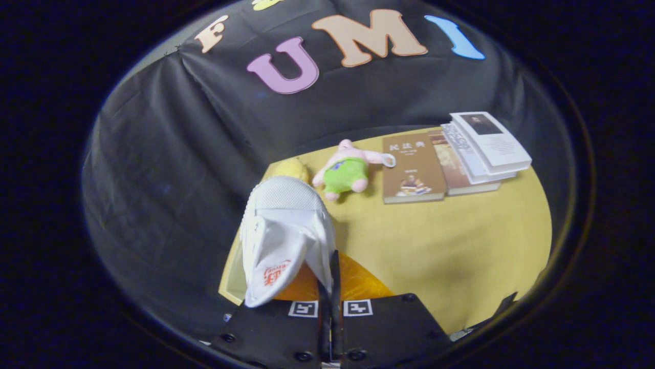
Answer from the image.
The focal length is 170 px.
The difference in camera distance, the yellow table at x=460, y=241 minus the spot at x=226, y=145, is -504 millimetres.
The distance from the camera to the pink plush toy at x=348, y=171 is 430 millimetres.
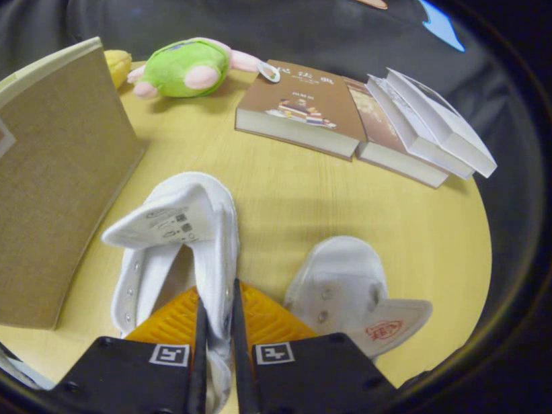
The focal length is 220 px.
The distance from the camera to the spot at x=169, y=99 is 286 millimetres.
